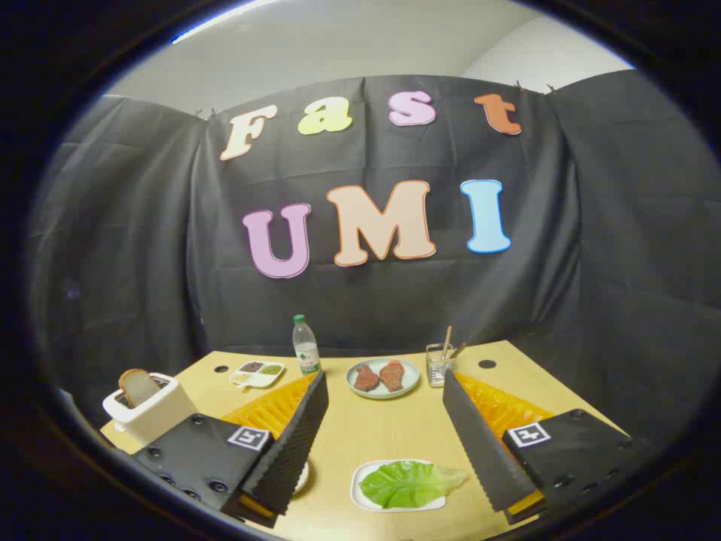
**Question:** So which is further, the bottle at (306, 348) or the counter at (370, 428)?
**Answer:** the bottle

**Question:** So which is further, the point at (408, 460) or the point at (524, 362)?
**Answer:** the point at (524, 362)

**Question:** So which is further, the divided dish at (256, 373) or the point at (374, 195)?
**Answer:** the point at (374, 195)

